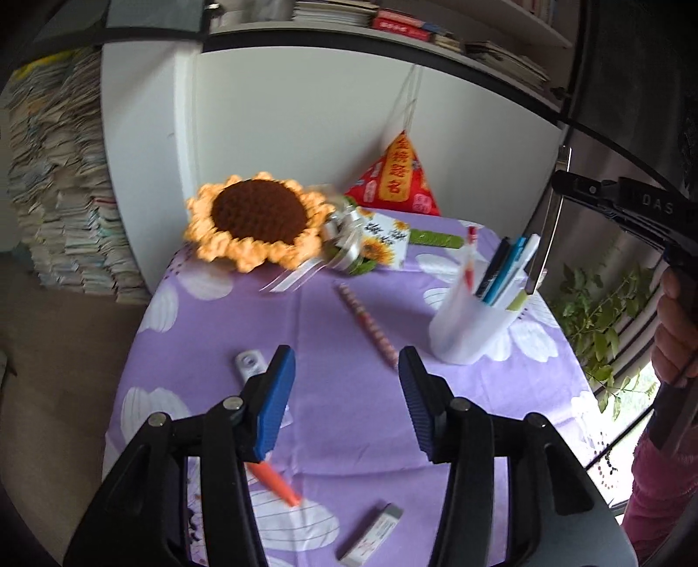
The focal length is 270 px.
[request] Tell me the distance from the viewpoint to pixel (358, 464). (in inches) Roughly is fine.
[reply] 7 inches.
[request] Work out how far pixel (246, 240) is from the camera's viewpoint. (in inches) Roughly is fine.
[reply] 11 inches.
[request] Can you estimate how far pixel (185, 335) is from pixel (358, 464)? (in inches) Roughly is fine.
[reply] 8 inches.
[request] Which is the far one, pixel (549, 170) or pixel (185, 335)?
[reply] Pixel (549, 170).
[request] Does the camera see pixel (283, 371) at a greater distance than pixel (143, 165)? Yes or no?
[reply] No.
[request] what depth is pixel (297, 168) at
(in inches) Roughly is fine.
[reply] 24 inches.
